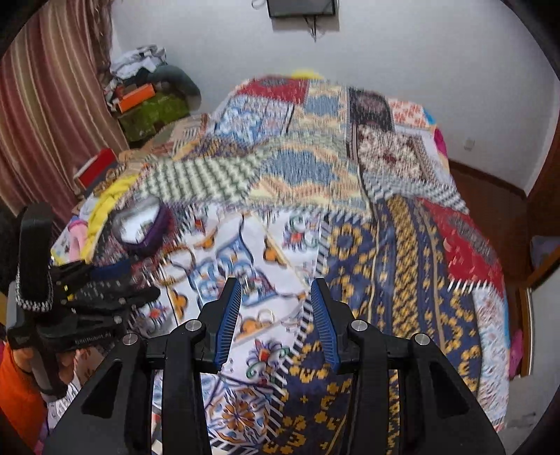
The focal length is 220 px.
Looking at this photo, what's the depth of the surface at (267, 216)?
around 26.4 cm

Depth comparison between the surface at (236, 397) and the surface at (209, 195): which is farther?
the surface at (209, 195)

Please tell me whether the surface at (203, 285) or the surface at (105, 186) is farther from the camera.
the surface at (105, 186)

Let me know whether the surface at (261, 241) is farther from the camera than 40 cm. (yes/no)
no

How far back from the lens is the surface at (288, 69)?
around 114.6 cm

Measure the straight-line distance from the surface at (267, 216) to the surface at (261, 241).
around 3.1 cm

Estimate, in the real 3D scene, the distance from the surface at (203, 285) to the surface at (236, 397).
around 13.4 cm

